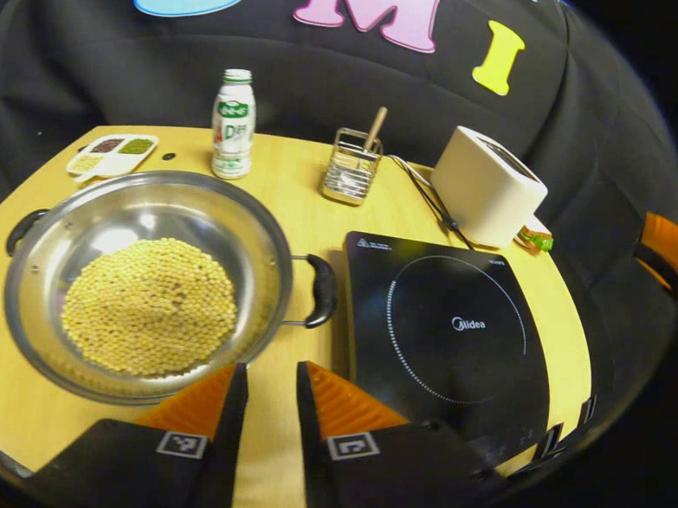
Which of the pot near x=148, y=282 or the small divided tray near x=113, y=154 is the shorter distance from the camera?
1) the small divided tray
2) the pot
2
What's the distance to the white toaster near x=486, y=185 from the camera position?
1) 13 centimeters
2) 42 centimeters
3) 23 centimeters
2
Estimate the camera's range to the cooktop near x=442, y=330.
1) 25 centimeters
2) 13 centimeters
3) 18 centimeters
1
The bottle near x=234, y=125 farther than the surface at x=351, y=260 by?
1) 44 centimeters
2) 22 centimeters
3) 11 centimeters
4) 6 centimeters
4
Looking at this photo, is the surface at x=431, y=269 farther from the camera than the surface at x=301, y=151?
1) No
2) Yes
1
